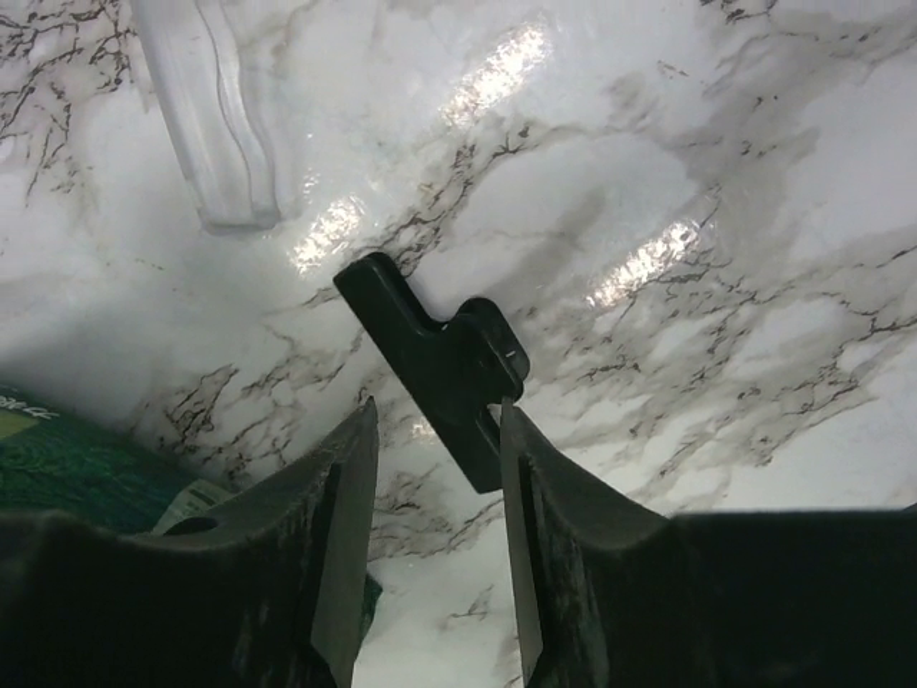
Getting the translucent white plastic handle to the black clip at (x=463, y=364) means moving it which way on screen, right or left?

Right.

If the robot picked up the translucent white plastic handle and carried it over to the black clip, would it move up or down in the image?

Down.

